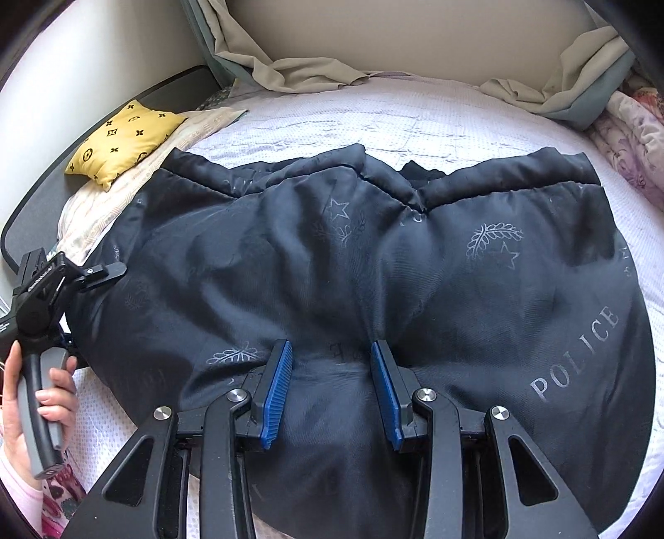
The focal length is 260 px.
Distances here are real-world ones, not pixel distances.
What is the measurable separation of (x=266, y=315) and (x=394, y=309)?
0.226 ft

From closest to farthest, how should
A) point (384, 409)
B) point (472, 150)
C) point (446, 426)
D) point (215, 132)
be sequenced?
point (446, 426) < point (384, 409) < point (472, 150) < point (215, 132)

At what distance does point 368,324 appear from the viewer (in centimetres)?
13.0

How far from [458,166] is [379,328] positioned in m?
0.269

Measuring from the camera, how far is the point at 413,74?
58.2cm

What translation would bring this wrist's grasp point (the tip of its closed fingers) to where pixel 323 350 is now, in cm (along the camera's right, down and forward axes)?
(-0.3, -0.2, 0.2)

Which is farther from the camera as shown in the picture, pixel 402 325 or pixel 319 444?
pixel 402 325

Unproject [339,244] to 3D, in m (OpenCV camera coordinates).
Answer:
(0.007, -0.023, 0.145)

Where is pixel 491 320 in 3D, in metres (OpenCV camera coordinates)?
(0.079, 0.018, 0.105)

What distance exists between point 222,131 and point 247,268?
0.597 metres

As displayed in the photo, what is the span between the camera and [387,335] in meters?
0.127

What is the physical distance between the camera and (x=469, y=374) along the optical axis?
0.099 m

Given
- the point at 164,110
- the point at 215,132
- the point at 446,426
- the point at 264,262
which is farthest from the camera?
the point at 164,110

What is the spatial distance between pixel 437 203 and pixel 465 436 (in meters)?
0.146

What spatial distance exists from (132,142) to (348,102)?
592 millimetres

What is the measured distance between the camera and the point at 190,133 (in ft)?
1.737

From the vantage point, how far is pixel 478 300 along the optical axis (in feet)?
0.369

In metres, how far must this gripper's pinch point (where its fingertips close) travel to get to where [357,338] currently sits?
0.017

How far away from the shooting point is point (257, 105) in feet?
2.011

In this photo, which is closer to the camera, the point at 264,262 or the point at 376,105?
the point at 264,262

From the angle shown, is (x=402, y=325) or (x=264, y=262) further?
(x=264, y=262)

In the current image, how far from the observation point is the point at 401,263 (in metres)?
0.136

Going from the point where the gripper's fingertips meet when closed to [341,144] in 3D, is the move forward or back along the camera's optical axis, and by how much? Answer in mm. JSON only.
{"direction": "forward", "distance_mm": 227}

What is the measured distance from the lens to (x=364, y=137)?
357 millimetres

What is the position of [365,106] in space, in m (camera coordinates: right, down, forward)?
(0.080, -0.375, 0.445)

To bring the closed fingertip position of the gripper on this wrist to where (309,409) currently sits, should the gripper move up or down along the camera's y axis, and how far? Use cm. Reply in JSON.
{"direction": "down", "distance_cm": 1.9}

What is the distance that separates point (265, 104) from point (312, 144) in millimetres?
395
